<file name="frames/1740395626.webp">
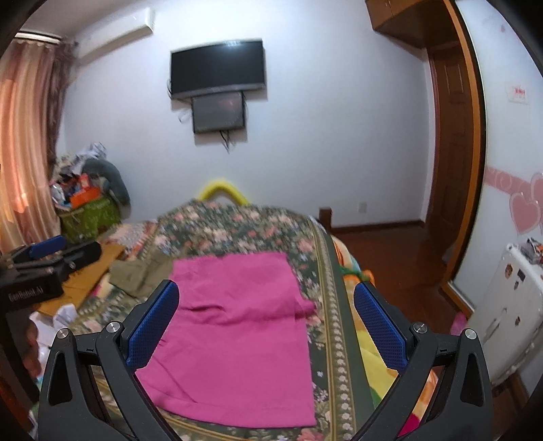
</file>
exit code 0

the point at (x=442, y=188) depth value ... 150 cm.
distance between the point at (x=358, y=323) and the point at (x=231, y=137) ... 152 cm.
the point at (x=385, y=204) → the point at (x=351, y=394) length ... 198 cm.
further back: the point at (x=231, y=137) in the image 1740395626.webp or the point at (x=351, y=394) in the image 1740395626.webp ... The point at (x=231, y=137) in the image 1740395626.webp.
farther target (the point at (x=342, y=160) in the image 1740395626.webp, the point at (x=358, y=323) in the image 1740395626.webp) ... The point at (x=342, y=160) in the image 1740395626.webp.
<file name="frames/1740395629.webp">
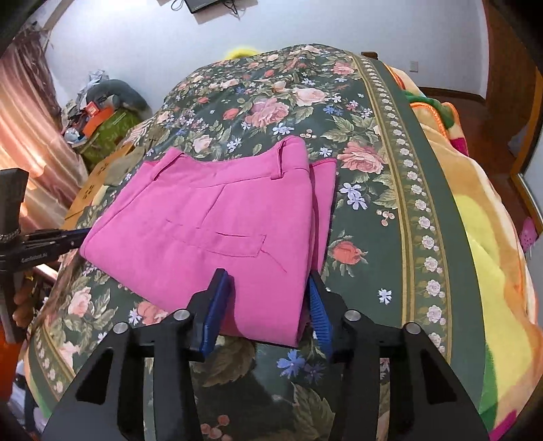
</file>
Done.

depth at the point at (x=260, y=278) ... 12 cm.
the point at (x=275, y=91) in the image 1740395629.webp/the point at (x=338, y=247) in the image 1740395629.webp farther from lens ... The point at (x=275, y=91) in the image 1740395629.webp.
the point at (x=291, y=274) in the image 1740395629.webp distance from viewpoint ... 11 cm.
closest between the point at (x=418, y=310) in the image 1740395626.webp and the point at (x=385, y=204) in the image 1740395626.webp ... The point at (x=418, y=310) in the image 1740395626.webp.
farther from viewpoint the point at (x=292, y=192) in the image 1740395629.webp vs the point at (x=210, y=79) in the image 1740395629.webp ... The point at (x=210, y=79) in the image 1740395629.webp.
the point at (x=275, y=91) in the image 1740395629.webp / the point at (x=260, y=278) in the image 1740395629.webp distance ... 30 cm.
